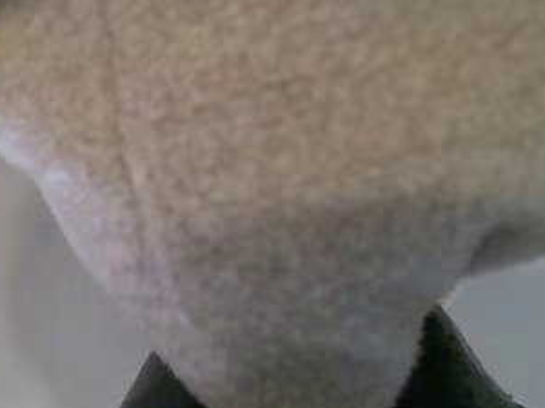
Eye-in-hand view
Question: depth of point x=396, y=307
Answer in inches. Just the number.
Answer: 2.2

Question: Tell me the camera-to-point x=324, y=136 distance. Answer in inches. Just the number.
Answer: 2.1

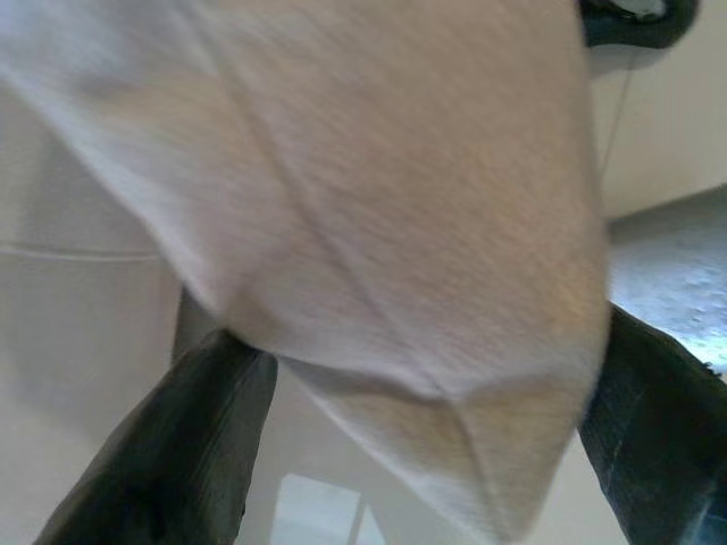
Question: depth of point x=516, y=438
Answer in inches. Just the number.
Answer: 3.1

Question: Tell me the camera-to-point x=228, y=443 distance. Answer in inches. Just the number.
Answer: 2.9

